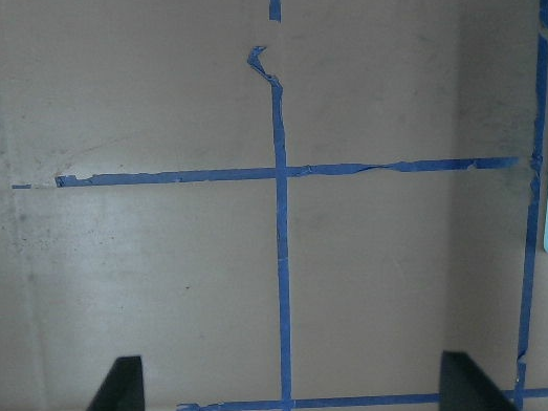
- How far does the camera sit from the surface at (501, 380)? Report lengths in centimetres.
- about 50.8 cm
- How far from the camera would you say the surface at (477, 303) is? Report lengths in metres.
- about 0.487 m
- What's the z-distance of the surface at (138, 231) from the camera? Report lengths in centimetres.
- about 45.8 cm
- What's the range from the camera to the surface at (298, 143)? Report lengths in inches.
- about 17.5 in
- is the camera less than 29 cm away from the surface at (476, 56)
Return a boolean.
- false
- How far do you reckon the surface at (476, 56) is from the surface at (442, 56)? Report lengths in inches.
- about 1.2 in
